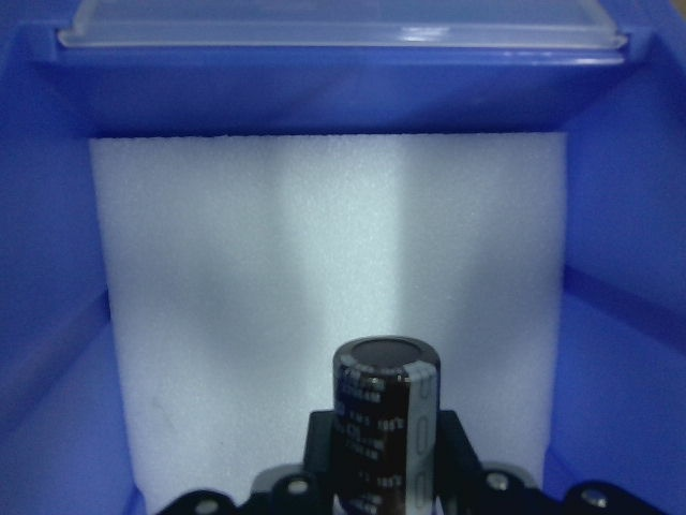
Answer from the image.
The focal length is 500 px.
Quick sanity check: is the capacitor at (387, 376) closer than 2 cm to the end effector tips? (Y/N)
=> N
